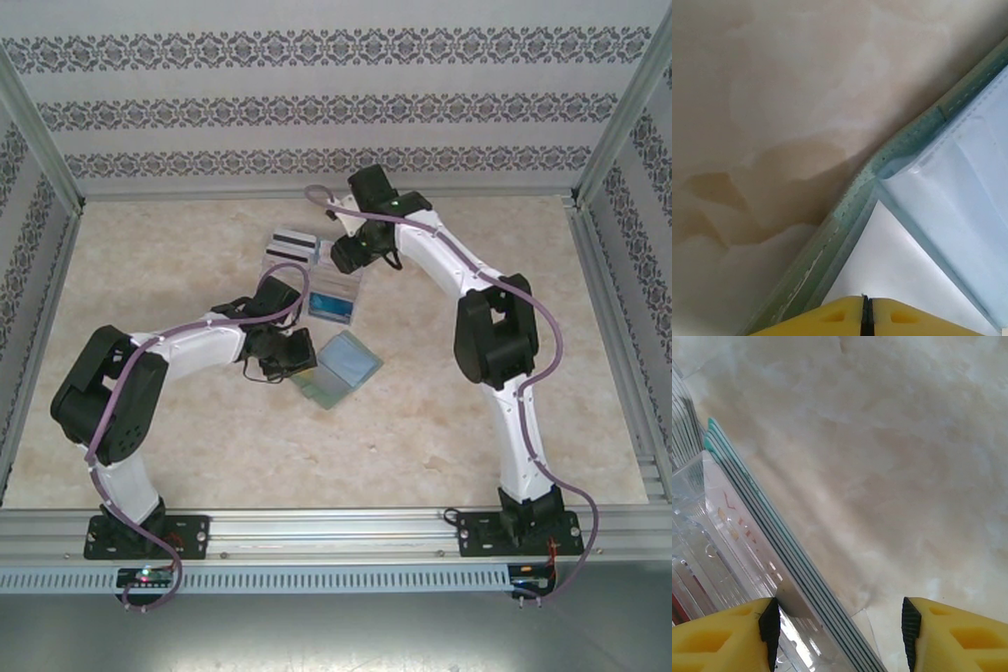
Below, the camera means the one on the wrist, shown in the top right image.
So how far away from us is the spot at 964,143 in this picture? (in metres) 0.109 m
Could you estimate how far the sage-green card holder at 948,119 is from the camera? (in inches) 4.3 in
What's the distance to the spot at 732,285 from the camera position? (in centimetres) 10.3 cm
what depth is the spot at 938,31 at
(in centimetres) 10.6 cm
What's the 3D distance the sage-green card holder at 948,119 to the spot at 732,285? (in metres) 0.074 m
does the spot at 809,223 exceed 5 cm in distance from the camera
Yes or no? yes
